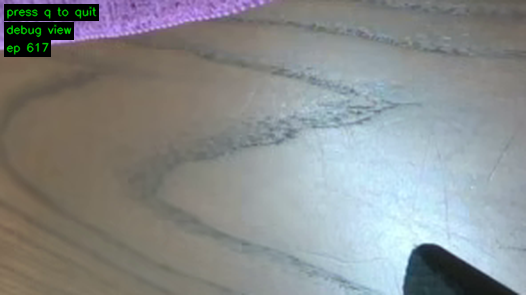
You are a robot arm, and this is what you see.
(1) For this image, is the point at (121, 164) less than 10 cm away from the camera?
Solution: nope
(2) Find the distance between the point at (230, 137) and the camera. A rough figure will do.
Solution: 19 cm
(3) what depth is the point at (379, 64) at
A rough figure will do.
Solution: 16 cm
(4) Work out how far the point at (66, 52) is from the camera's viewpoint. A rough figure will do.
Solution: 22 cm
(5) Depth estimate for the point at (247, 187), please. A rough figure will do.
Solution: 20 cm
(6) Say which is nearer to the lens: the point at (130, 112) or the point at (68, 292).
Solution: the point at (130, 112)
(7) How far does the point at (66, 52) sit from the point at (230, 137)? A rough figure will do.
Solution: 8 cm
